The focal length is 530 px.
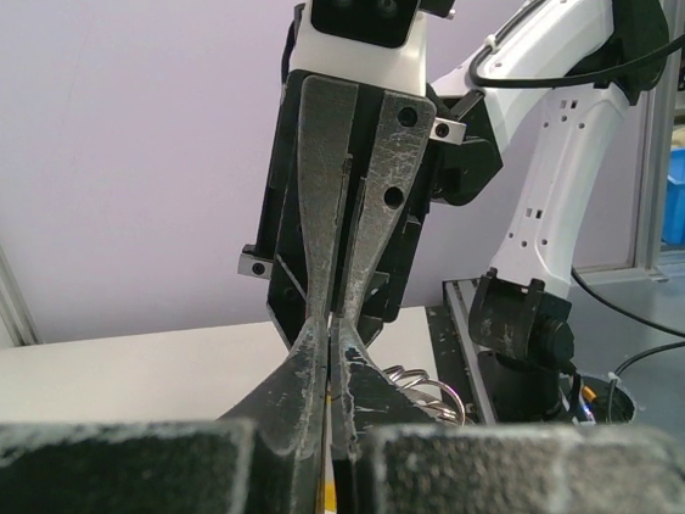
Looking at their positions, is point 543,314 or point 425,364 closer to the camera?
point 543,314

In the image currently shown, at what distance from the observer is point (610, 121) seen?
46.1cm

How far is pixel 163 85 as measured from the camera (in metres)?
0.75

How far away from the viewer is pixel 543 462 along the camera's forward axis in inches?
1.27

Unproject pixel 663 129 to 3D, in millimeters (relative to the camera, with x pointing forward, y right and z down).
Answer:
(718, 438, -173)

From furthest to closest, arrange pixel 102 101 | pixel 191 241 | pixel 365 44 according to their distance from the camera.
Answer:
1. pixel 191 241
2. pixel 102 101
3. pixel 365 44

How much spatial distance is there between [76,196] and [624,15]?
760mm

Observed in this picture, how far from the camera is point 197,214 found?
81.9 centimetres

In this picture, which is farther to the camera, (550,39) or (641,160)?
(641,160)

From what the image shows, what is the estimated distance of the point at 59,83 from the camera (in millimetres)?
755

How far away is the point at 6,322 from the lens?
2.890 feet

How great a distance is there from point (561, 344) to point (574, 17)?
269 mm

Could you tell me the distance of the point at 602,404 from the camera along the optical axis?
534 mm

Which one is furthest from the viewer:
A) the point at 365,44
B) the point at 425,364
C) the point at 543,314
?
the point at 425,364

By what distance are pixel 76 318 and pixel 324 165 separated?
84.4 centimetres

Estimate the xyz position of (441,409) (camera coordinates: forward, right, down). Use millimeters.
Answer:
(565, 106, 165)

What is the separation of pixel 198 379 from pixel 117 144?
14.70 inches

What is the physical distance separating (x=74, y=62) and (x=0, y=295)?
1.338 feet

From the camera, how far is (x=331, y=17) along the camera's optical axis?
0.20 m

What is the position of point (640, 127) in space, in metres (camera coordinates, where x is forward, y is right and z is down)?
(0.733, 0.414, -0.180)

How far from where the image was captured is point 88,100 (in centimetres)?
76.3

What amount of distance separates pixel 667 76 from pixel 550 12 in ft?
1.31
